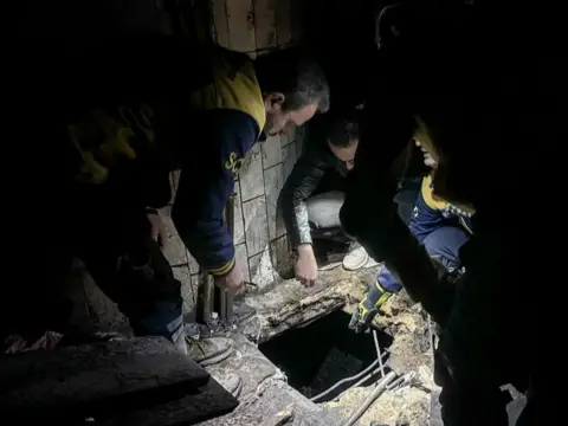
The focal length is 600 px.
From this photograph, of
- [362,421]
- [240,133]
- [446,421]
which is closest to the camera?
[446,421]

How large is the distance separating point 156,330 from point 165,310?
115mm

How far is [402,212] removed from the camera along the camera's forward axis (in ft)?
14.6

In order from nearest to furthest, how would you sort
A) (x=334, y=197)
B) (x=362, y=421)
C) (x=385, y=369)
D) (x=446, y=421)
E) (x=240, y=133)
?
(x=446, y=421) → (x=240, y=133) → (x=362, y=421) → (x=385, y=369) → (x=334, y=197)

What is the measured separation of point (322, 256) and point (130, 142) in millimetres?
2701

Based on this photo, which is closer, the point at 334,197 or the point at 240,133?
the point at 240,133

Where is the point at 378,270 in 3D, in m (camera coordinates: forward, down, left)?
(4.75, 0.46, -0.75)

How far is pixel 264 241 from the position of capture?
4429mm

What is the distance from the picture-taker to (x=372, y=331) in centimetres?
465

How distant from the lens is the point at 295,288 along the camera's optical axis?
4.64 m

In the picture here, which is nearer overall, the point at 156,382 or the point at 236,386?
the point at 156,382

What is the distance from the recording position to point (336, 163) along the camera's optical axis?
4191 mm

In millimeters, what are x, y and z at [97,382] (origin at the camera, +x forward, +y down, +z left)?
(1965, 547, 600)

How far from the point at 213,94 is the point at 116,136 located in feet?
1.47

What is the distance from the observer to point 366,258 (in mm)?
4791

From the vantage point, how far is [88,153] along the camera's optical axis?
2.54 meters

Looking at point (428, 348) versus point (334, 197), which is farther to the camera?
point (334, 197)

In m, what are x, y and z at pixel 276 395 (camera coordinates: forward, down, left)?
(3.47, 1.06, 0.04)

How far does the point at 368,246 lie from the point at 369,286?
2.83 metres

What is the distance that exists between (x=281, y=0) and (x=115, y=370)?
8.52 feet

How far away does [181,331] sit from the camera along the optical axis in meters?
3.29

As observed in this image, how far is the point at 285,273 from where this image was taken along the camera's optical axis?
4.74 meters

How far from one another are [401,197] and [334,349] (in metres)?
1.54
